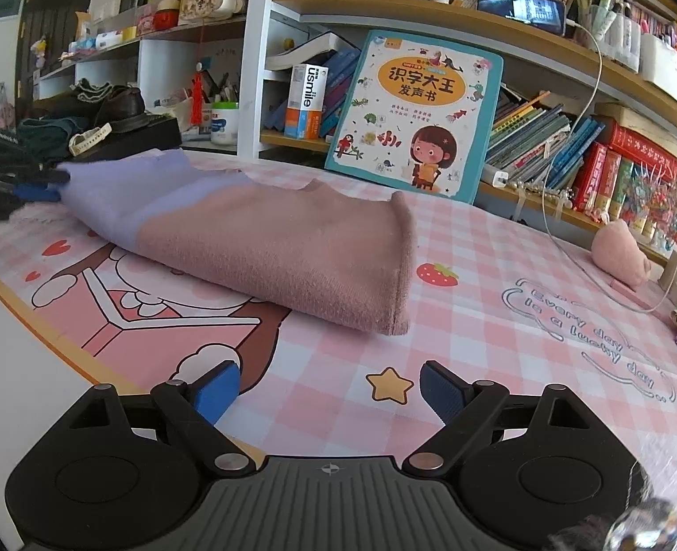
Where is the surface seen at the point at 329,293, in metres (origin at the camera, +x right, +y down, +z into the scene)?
(-0.005, 0.010, 0.189)

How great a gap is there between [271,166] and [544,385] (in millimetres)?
503

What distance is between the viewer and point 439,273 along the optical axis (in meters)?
0.281

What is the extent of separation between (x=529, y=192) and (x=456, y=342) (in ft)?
1.413

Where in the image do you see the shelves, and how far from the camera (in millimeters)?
[539, 49], 394 millimeters

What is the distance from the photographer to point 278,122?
0.613 metres

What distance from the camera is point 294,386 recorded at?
15.8 cm

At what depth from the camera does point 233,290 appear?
0.219 m

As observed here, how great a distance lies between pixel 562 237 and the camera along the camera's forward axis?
1.536ft

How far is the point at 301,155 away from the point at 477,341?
1.664 ft

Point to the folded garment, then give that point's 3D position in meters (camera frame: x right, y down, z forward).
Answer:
[268, 253], at (-0.044, -0.014, 0.207)

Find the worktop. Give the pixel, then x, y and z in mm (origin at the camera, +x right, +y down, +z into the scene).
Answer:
(494,328), at (115, 38, 222)

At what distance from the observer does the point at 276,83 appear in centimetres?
56.9

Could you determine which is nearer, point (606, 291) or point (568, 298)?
point (568, 298)

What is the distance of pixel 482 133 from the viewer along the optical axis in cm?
44.1

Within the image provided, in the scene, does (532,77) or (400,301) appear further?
(532,77)

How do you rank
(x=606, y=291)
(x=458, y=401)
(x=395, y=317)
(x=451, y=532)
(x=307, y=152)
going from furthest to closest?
(x=307, y=152), (x=606, y=291), (x=395, y=317), (x=458, y=401), (x=451, y=532)

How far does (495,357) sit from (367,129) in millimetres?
424

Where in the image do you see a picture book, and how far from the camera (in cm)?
[417,120], 47.2 cm

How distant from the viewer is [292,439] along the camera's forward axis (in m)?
0.132

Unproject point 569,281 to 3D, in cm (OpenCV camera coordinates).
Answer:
(26.9, 0.4, 31.6)
